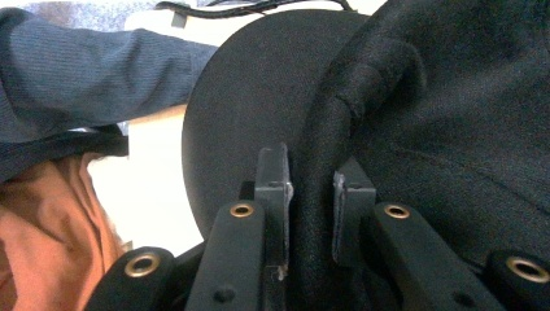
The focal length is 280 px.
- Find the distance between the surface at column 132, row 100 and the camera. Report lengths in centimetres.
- 32.7 cm
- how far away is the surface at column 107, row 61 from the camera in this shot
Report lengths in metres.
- 0.290 m
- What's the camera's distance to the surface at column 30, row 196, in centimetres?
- 36.5 cm
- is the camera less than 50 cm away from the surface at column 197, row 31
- yes
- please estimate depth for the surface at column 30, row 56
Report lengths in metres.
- 0.261 m
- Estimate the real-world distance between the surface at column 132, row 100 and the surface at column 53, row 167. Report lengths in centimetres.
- 18.0 cm
